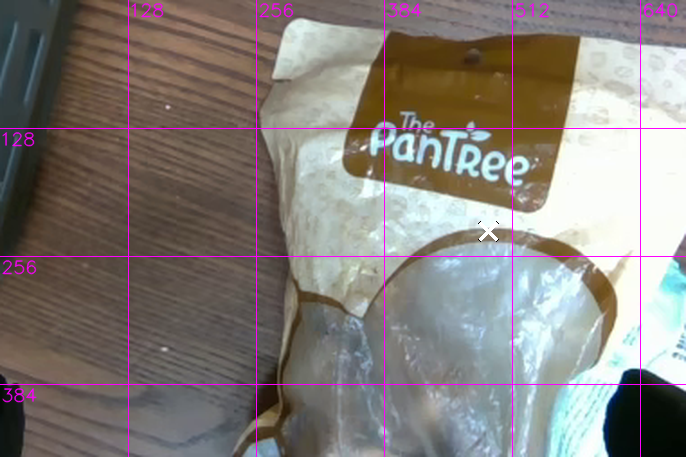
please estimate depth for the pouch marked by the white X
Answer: 19.8 cm
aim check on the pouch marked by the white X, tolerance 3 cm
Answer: no
